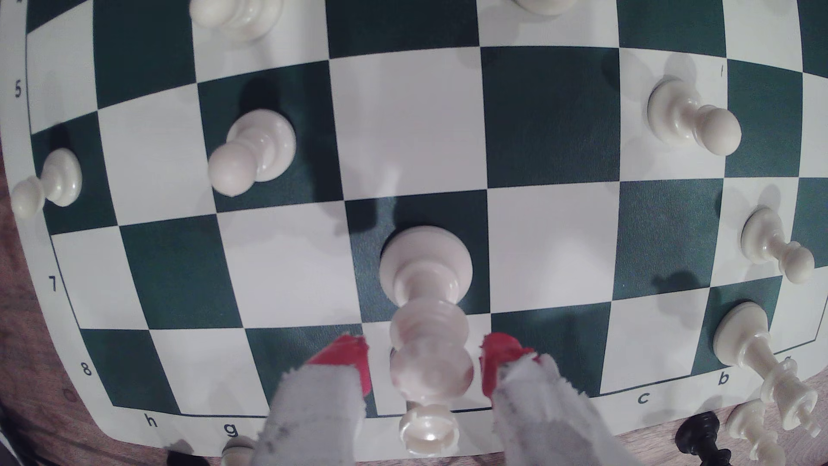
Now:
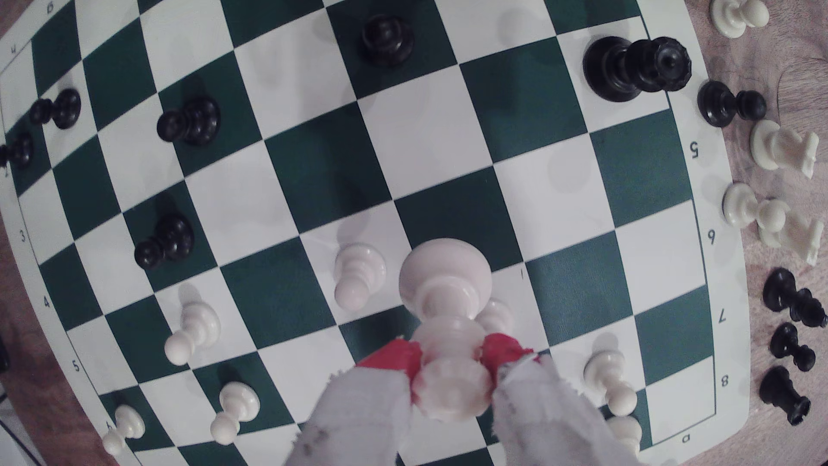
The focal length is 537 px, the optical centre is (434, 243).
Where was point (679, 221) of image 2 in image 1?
out of view
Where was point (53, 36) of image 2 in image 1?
out of view
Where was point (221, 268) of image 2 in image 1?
out of view
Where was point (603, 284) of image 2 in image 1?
[785, 126]
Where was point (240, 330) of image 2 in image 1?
[314, 25]
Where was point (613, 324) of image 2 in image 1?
[782, 180]
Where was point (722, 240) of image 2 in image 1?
out of view
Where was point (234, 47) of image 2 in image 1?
out of view
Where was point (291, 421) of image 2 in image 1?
[336, 199]
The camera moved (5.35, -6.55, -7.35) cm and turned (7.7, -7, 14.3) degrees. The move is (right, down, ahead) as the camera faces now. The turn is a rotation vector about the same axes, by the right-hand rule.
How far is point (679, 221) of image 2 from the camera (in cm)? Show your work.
In image 1: out of view, so can't triangulate
Estimated depth ≈ 19.1 cm
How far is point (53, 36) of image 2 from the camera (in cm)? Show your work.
In image 1: out of view, so can't triangulate
Estimated depth ≈ 16.7 cm
